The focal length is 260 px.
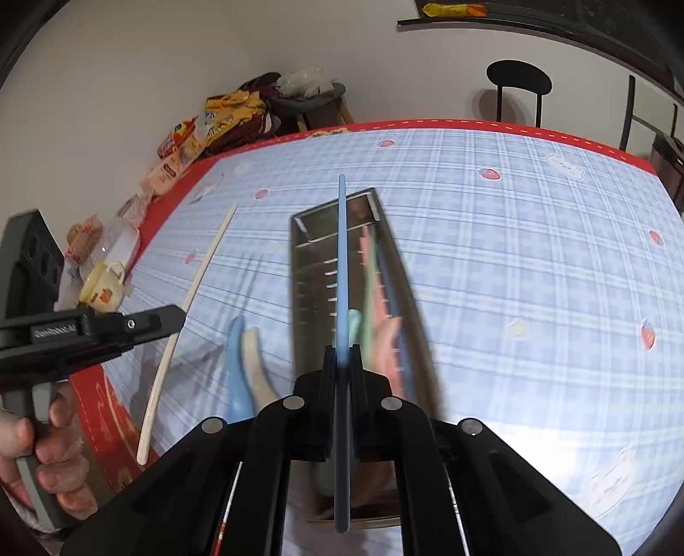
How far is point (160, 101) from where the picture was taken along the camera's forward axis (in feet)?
2.100

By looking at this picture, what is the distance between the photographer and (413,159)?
0.338m

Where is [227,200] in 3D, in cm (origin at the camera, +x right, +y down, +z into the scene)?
(-21.7, -16.1, 45.3)

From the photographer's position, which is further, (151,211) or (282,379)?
(151,211)

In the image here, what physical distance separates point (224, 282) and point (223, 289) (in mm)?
11

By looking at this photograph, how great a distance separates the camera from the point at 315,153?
43.9 cm

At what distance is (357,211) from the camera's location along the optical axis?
278 millimetres

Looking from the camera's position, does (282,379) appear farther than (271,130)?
No

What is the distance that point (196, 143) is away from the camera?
72.3 centimetres

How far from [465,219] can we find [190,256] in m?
0.409

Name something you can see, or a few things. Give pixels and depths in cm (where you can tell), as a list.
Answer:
- cream spoon (256, 367): 21.4 cm
- black chair (519, 81)
- blue checked cloth (534, 278): 19.1 cm
- small cup (104, 286)
- blue chopstick (342, 265): 16.5 cm

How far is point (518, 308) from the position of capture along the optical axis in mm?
184

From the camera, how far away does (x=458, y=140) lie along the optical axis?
338 mm

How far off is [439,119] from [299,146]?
28.1 cm

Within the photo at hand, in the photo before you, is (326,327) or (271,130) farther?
(271,130)

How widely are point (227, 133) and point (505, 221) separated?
34.69 inches

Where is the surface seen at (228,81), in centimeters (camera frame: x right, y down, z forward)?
(-52.0, -94.8, 87.3)

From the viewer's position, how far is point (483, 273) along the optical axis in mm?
213
